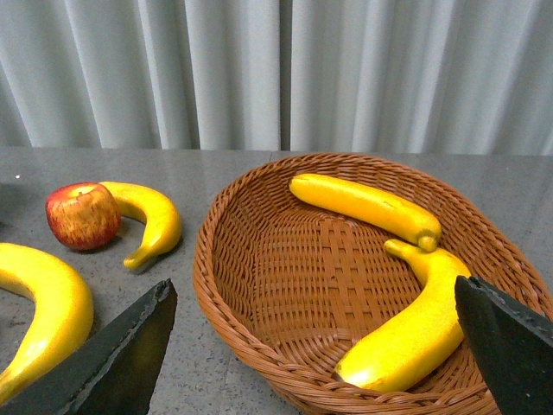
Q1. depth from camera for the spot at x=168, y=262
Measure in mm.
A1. 363 millimeters.

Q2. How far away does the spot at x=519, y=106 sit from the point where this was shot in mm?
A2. 625 millimeters.

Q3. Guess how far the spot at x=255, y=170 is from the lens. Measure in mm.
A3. 405 millimeters.

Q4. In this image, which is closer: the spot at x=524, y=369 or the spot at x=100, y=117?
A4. The spot at x=524, y=369.

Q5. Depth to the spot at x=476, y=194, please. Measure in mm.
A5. 497 millimeters.

